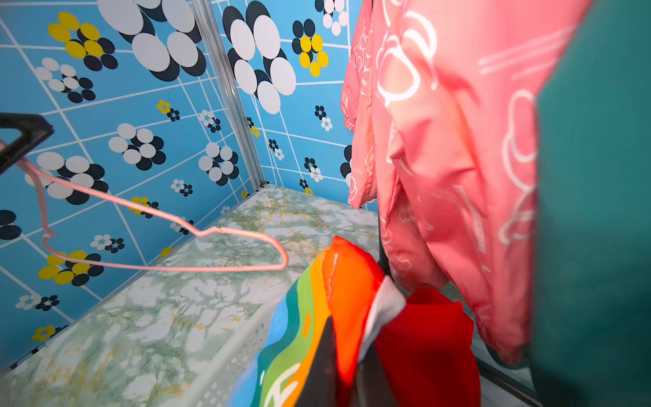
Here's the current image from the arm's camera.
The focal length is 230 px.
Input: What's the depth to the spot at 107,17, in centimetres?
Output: About 50.4 cm.
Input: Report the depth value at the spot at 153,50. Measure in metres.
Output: About 0.584 m.
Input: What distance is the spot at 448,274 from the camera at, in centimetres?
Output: About 16.3 cm.
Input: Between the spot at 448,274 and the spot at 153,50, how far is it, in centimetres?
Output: About 80.8 cm.
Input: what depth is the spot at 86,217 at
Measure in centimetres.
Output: About 53.2 cm.
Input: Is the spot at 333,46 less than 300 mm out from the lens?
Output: No.
